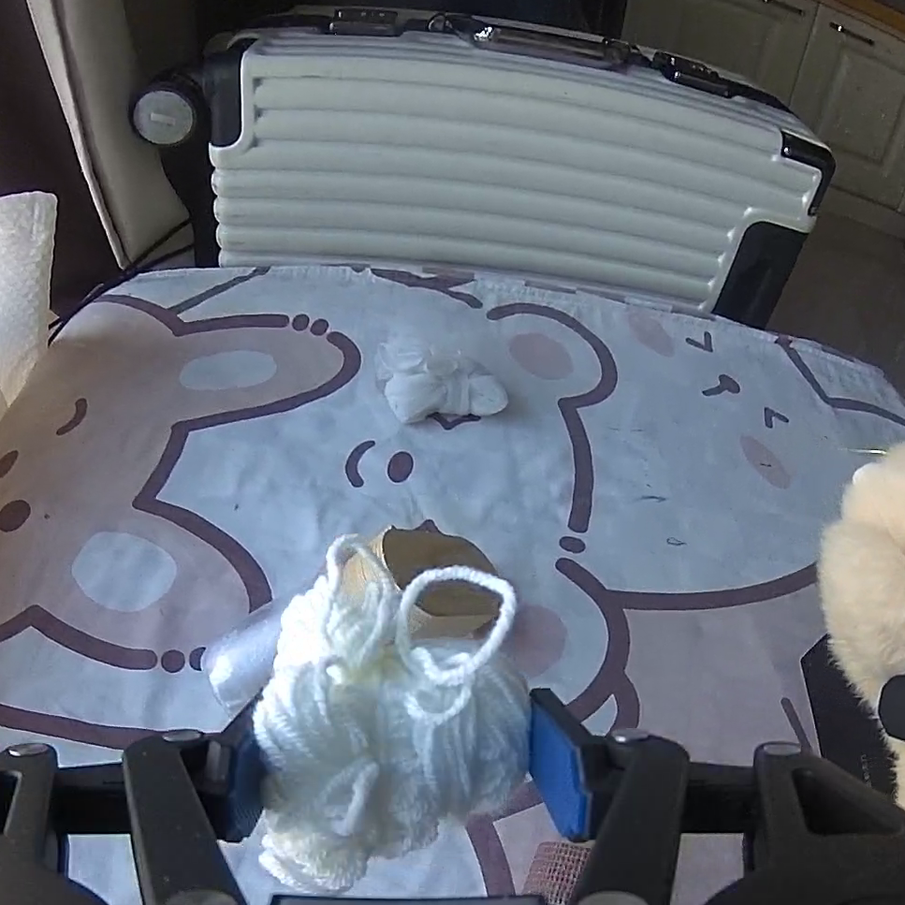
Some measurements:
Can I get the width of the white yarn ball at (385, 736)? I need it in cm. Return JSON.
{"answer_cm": 5.1}
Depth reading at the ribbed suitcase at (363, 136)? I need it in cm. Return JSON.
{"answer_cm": 43.5}
